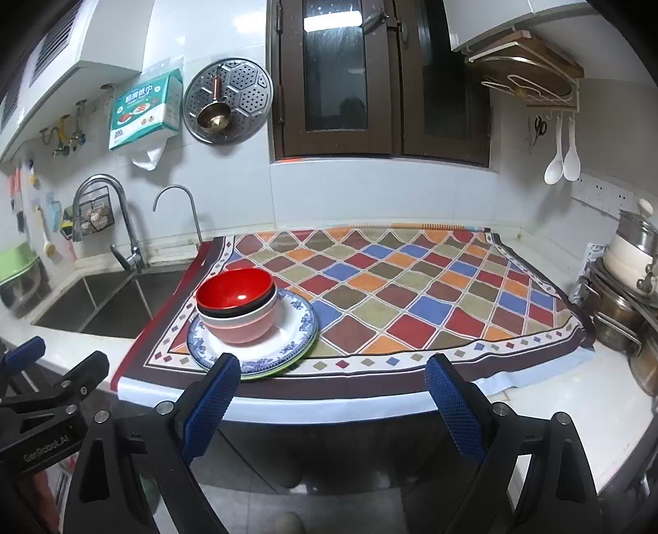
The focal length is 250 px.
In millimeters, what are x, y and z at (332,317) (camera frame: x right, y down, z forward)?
(-1, 60, 424)

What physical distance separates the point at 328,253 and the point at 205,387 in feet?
1.926

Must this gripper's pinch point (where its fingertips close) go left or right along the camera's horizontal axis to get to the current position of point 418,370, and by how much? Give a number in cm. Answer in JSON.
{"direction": "right", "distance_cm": 11.4}

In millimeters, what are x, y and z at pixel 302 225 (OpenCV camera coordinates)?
(-91, -168, 732)

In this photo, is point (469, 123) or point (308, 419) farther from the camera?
point (469, 123)

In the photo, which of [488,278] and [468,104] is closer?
[488,278]

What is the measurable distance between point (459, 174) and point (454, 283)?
40.1cm

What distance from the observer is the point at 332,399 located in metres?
0.283

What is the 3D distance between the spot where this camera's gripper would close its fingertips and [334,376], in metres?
0.205

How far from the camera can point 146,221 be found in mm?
674

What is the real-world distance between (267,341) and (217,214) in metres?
0.519

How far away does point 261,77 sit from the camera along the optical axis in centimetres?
49.8

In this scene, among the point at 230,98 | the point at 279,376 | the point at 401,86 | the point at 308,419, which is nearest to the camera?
the point at 308,419

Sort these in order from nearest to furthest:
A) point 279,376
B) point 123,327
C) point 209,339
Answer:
point 279,376 < point 209,339 < point 123,327

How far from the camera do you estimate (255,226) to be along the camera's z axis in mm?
726

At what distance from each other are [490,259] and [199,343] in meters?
0.716

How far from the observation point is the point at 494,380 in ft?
0.896

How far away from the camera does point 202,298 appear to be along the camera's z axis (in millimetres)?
328

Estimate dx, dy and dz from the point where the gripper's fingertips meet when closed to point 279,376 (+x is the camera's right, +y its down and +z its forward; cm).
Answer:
(-7.2, 8.9, 18.6)

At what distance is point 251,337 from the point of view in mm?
326

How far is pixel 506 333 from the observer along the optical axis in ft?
1.174

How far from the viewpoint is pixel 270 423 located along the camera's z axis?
272 millimetres

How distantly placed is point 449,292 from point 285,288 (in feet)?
1.098

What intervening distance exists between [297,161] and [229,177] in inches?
8.05

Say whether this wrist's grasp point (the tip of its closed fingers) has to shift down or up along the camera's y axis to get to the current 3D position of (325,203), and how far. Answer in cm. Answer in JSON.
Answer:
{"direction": "up", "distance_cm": 26.5}

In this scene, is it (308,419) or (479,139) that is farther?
(479,139)

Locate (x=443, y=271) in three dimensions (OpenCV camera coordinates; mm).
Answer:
(258, -25, 556)
